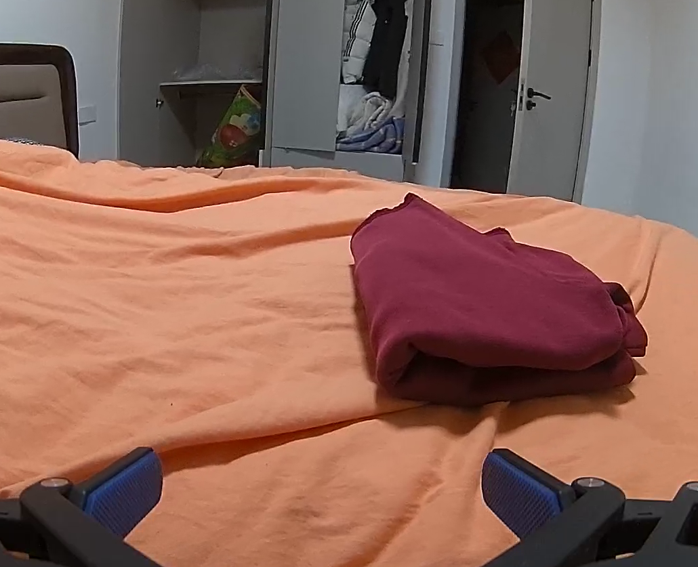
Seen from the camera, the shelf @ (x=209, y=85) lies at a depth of 307 cm.
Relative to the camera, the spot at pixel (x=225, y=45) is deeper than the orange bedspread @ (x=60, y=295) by 300 cm.
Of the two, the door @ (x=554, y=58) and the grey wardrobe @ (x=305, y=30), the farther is the grey wardrobe.
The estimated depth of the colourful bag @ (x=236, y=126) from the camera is 301 cm.
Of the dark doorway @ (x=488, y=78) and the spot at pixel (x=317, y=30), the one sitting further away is the dark doorway @ (x=488, y=78).
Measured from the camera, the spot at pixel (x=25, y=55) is 161 cm away.
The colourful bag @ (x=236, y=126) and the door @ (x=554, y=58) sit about 192 cm from each other.
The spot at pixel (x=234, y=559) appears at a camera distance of 20 cm.
